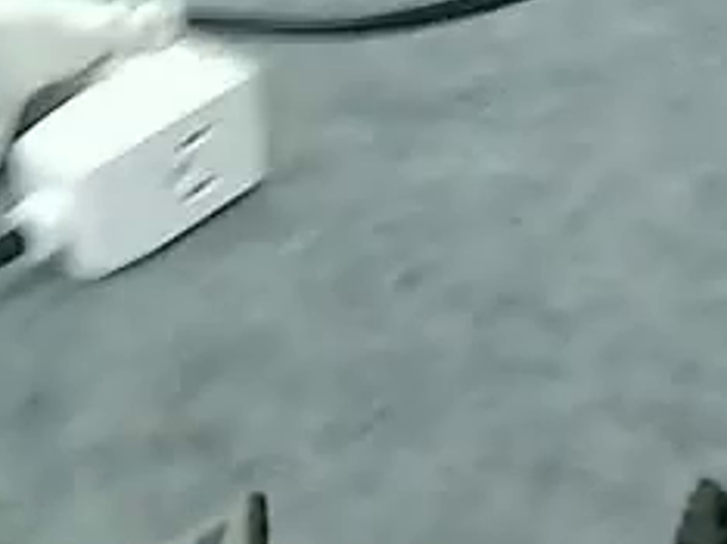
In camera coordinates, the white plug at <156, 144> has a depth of 0.266 m.
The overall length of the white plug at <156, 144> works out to 0.056 m.
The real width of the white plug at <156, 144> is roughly 0.034 m.
